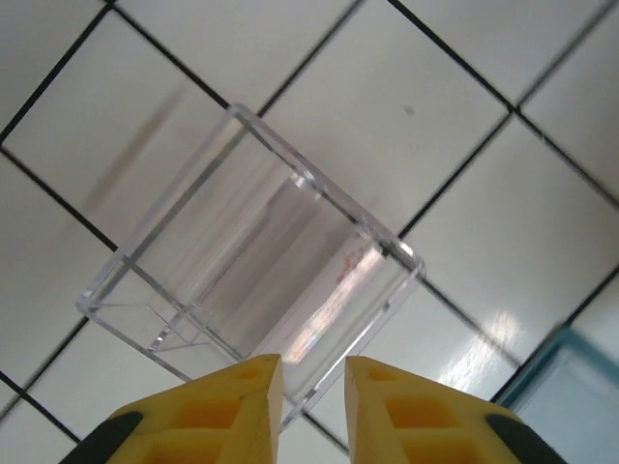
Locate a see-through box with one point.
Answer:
(251, 280)

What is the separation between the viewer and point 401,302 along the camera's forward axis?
8.20 inches

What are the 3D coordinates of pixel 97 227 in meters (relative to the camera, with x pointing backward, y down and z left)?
(-0.211, -0.004, 0.117)

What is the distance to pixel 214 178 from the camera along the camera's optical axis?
20.8 cm

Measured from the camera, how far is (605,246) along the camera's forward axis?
204 millimetres

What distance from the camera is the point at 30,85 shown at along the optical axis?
20.7cm

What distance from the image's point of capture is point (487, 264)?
0.678ft

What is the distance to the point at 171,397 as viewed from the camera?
69 mm

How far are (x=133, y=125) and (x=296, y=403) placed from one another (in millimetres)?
178

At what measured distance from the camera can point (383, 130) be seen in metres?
0.204

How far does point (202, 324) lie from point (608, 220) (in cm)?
22.8

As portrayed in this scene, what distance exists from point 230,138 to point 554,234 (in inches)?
7.18

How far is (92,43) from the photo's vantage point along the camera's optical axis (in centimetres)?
20.5

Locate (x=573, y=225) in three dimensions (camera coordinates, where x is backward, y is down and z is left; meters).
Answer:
(-0.204, -0.005, -0.143)

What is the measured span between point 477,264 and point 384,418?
6.51 inches
